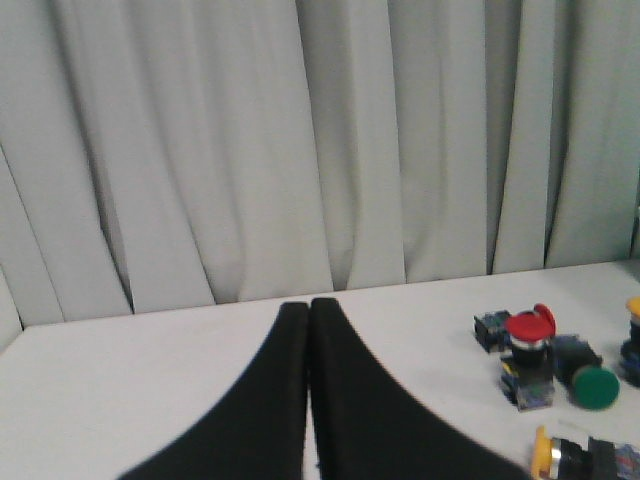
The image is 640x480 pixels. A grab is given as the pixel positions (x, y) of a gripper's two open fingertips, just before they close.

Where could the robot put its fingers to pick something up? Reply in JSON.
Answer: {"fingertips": [[491, 350], [565, 360]]}

